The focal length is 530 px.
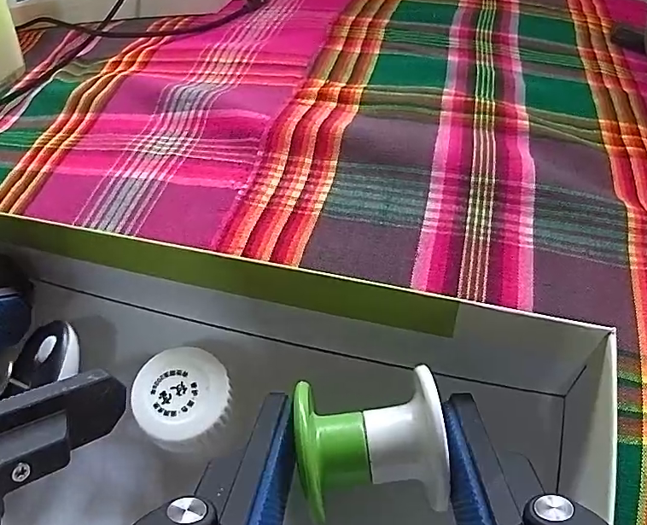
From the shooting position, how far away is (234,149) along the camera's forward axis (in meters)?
0.21

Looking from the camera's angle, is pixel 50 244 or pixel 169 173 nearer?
pixel 50 244

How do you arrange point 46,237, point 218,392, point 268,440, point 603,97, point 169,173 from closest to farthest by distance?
point 268,440
point 218,392
point 46,237
point 169,173
point 603,97

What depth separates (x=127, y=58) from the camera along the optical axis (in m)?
0.28

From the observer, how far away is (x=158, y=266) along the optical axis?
0.14 metres

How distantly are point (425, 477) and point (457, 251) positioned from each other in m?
0.09

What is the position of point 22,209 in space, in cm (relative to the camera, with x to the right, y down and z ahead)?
(-13.2, -2.4, 20.3)

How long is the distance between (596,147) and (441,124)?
69 millimetres

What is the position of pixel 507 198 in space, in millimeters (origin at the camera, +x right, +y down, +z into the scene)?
(67, -24, 182)

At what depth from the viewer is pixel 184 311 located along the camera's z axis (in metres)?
0.15

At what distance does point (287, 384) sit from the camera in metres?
0.14

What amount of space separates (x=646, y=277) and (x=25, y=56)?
0.39 meters

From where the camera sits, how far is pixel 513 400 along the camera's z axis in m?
0.13

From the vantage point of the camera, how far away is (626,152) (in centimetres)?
19.8

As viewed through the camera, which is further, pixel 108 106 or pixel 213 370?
pixel 108 106

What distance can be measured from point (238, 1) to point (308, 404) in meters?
0.30

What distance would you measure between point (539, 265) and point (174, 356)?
0.12m

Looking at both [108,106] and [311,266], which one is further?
[108,106]

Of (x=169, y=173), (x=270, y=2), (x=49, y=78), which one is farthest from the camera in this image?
(x=270, y=2)

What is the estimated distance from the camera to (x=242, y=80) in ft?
0.82

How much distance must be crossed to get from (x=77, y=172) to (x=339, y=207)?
12.0 cm

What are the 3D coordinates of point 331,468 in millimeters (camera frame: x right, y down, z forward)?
(1, 41, 99)

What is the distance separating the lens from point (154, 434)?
0.383 ft
